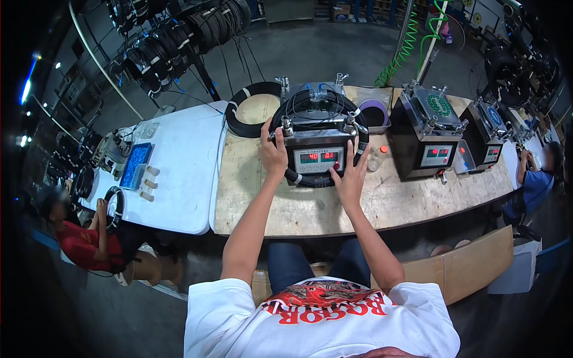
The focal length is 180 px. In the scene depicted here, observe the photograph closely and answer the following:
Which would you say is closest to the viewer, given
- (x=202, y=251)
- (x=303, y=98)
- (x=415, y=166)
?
(x=303, y=98)

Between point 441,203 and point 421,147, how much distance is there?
30.0cm

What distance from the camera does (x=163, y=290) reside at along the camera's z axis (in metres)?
1.10

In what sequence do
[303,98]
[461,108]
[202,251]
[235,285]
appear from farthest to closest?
[202,251] > [461,108] > [303,98] > [235,285]

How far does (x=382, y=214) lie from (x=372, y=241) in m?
0.24

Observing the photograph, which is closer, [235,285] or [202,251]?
[235,285]

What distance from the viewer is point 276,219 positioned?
63.7cm

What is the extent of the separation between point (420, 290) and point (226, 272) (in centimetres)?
40.7

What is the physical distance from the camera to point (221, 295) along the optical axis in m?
0.23

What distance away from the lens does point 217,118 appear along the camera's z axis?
902 mm

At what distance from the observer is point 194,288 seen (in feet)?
0.81

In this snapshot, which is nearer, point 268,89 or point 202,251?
point 268,89

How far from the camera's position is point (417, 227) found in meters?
1.13

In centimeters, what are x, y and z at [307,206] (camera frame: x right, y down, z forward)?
(3.2, 14.3, 65.3)

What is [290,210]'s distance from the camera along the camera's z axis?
25.59 inches

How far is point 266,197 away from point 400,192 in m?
0.52

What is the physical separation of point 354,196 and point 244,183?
1.406 feet

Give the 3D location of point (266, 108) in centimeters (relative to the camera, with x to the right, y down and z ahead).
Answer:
(-15.7, -28.9, 86.3)

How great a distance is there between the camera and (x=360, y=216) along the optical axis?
0.47m

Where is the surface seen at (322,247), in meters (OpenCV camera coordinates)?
(0.164, 0.557, 1.171)

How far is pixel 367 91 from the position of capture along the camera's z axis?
65.3cm

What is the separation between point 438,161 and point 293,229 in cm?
60.7

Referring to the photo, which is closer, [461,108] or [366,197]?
[366,197]
